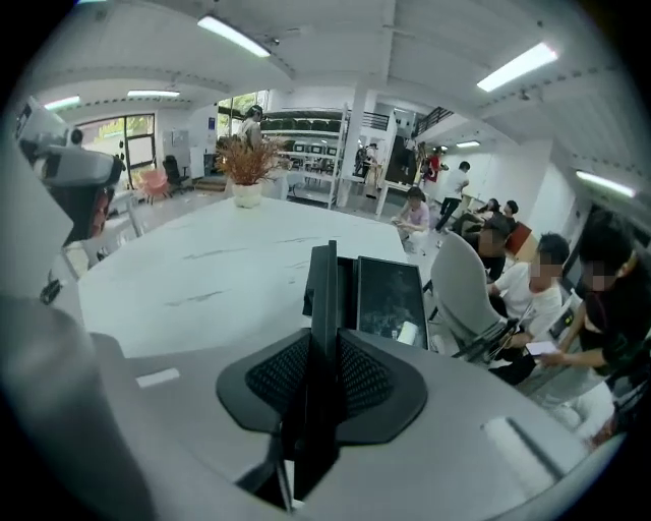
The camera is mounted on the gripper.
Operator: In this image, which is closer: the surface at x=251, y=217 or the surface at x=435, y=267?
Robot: surface at x=251, y=217
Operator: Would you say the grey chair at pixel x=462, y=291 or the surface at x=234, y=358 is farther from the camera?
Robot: grey chair at pixel x=462, y=291
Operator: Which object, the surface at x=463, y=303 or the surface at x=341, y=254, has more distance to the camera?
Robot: surface at x=463, y=303
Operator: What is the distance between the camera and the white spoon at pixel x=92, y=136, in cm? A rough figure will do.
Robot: not in the image
